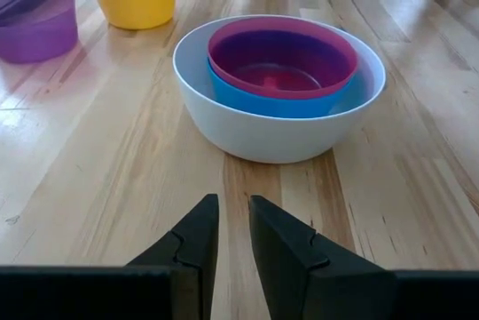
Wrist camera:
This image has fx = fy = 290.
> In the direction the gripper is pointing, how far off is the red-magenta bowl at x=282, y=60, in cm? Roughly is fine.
Approximately 21 cm.
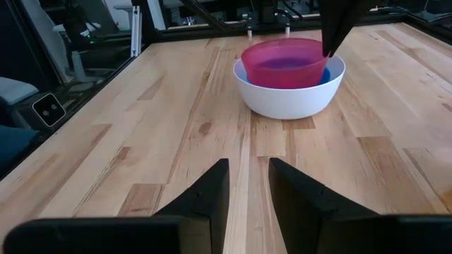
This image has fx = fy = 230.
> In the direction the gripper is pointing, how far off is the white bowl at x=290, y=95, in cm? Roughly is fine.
Approximately 19 cm.
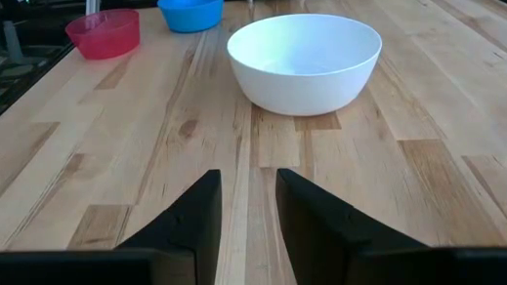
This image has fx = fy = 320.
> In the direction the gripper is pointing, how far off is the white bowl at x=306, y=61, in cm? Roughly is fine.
Approximately 31 cm.
